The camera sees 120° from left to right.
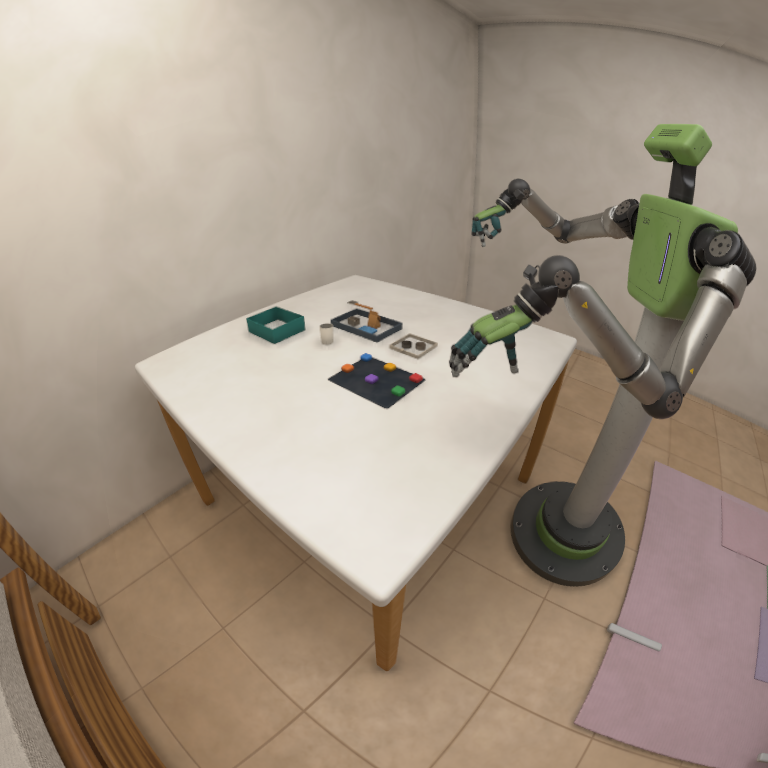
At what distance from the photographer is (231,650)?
952mm

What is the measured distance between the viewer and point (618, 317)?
2.435 m

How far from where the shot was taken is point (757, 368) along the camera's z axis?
1.735m

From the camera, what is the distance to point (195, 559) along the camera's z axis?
1249 millimetres

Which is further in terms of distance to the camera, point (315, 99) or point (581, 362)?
point (581, 362)

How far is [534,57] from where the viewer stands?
5.971ft

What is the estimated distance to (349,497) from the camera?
2.175ft

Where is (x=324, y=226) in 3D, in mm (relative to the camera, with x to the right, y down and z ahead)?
(-302, -799, 1722)

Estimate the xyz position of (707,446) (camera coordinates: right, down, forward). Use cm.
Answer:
(213.8, 41.3, 172.5)

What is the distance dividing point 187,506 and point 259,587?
22.50 inches

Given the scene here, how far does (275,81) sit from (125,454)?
5.666 ft

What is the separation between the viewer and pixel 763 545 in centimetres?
102.5

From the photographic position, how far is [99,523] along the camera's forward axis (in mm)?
1217

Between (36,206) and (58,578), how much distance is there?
4.112ft

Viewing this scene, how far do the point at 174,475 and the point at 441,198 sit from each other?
246.3 cm

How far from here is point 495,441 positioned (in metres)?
0.790

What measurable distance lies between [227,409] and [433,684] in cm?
106.0

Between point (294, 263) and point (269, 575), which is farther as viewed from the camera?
point (294, 263)

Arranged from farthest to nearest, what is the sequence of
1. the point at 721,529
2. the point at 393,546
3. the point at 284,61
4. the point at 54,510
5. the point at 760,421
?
the point at 760,421
the point at 721,529
the point at 284,61
the point at 54,510
the point at 393,546

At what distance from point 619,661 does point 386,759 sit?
0.849m

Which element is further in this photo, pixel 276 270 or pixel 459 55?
pixel 459 55

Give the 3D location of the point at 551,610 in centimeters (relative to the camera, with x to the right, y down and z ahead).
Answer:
(62.1, 84.0, 107.7)

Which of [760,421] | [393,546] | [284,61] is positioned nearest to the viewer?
[393,546]
